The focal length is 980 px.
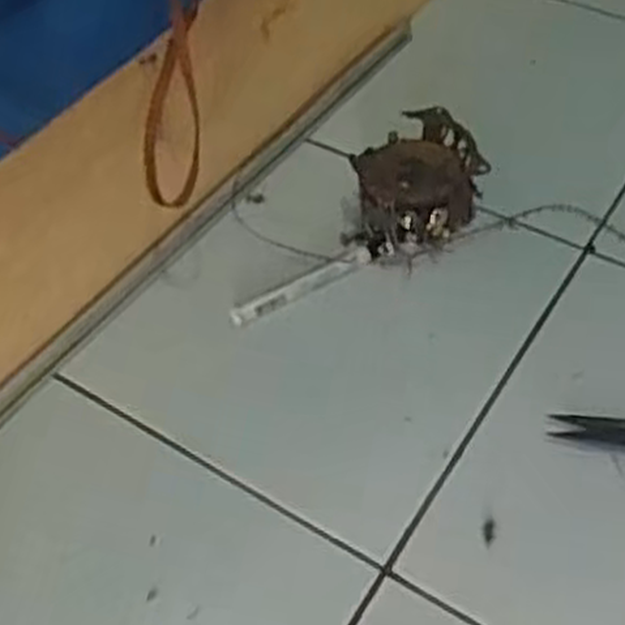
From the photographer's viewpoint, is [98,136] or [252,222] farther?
[252,222]

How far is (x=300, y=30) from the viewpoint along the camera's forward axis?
3.336 ft

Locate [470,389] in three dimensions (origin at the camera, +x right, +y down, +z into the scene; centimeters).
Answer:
(11.3, 5.4, 70.5)

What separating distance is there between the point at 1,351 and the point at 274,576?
0.251 m

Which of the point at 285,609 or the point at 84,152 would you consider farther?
the point at 84,152

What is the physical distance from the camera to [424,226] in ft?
2.455

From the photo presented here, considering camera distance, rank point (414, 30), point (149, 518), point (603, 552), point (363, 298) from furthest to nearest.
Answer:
point (414, 30)
point (363, 298)
point (149, 518)
point (603, 552)

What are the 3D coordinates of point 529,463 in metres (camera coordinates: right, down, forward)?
(0.143, 0.098, 0.652)

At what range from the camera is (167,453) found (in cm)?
70.7

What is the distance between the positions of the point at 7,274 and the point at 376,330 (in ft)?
0.857

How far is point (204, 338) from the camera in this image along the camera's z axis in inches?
29.81

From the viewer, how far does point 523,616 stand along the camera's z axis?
606 millimetres

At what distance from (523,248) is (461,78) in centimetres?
28.6

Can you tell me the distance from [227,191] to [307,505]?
28.5 cm

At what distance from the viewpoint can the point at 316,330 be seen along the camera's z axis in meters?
0.740

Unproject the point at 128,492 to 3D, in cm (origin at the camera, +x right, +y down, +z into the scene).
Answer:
(-11.9, 11.6, 69.0)

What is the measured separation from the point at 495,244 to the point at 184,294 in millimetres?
249

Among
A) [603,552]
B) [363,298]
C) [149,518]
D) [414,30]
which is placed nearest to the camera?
[603,552]

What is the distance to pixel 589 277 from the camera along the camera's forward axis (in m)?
0.743

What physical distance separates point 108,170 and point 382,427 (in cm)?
27.6

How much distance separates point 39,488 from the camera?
0.694 metres

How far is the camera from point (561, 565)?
0.617m

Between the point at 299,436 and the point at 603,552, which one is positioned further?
the point at 299,436
